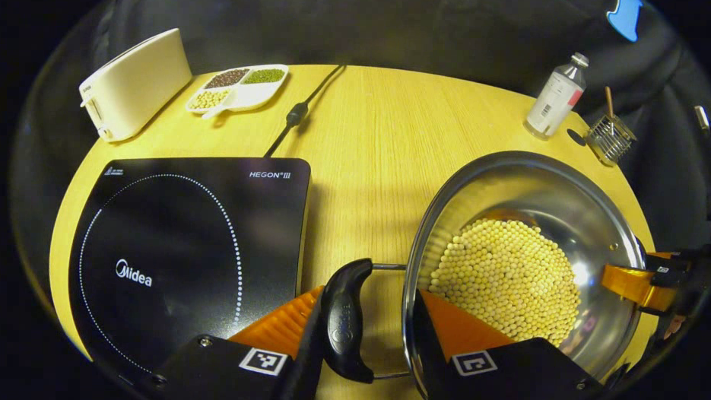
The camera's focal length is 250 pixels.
Measured from the camera, the closer of the spot at [278, 58] and the spot at [204, 308] is the spot at [204, 308].
The actual distance between the spot at [369, 238] and the spot at [356, 99] is close to 236 millimetres.
A straight line from the spot at [204, 308] to the spot at [313, 63] would be 485 millimetres long.
Measured from the camera, the spot at [383, 319] is 163 millimetres away.
Between the spot at [278, 58] and the spot at [383, 319], the distance is 523 millimetres.
Of the spot at [356, 99] and the spot at [313, 63], the shallower in depth is the spot at [356, 99].
From the viewpoint of this photo, the spot at [369, 238] is 203 millimetres away.
Along the camera's viewing axis, the spot at [433, 100] is 339 millimetres out.
